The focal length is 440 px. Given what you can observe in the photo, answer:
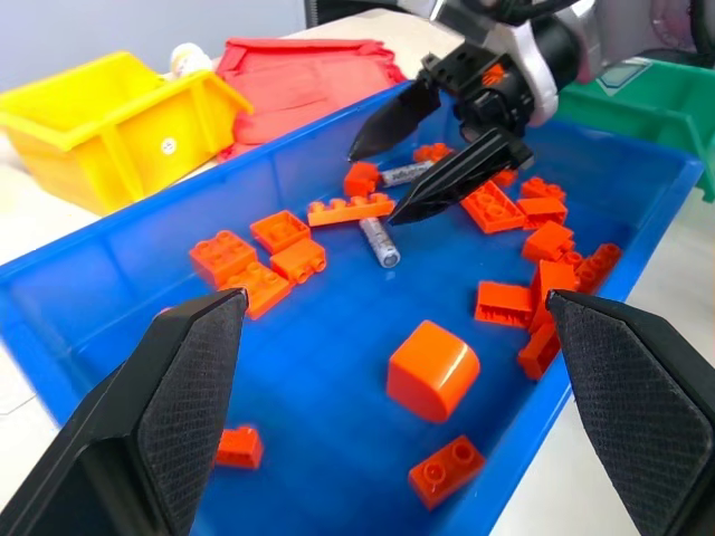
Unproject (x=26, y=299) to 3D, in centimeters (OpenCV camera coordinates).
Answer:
(-16.3, 1.5, 21.5)

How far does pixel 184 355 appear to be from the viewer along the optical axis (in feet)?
0.233

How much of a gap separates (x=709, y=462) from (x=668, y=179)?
0.305 metres

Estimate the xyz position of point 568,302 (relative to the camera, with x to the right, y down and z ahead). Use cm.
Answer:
(4.7, 0.7, 9.7)

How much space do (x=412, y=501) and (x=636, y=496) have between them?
0.130 m

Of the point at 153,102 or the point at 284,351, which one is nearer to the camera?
the point at 284,351

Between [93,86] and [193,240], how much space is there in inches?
9.37

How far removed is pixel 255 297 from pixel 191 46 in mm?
409

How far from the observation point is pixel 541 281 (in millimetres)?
240

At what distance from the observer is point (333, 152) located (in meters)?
0.339

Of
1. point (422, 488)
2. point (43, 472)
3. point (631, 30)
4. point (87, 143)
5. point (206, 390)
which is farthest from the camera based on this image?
point (87, 143)

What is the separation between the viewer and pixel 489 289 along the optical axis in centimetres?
25.4

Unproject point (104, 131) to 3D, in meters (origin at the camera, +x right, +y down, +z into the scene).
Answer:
(-0.175, -0.097, 0.304)

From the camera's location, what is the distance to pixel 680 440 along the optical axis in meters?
0.061

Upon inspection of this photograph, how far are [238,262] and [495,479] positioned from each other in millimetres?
190

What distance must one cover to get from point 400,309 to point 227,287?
0.104 metres

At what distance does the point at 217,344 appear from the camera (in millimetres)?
85

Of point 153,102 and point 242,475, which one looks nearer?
point 242,475

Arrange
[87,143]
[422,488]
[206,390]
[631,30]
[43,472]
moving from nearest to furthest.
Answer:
[43,472]
[206,390]
[422,488]
[631,30]
[87,143]

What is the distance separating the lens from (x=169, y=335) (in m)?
0.074

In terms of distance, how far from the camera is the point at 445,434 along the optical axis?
0.205 meters

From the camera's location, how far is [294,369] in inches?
9.20

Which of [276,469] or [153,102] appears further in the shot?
[153,102]
